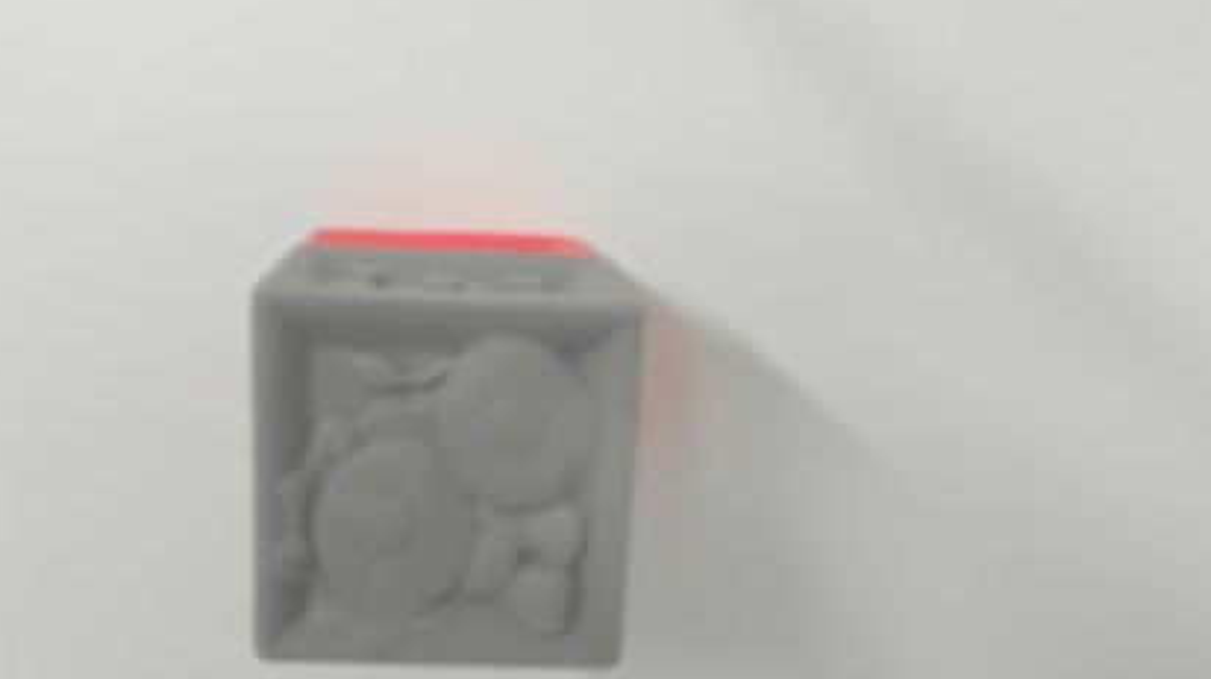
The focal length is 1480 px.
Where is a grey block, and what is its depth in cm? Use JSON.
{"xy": [448, 377], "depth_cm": 20.4}
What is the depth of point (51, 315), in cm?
30.3
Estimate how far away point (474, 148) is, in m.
0.295
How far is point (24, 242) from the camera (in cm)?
29.9
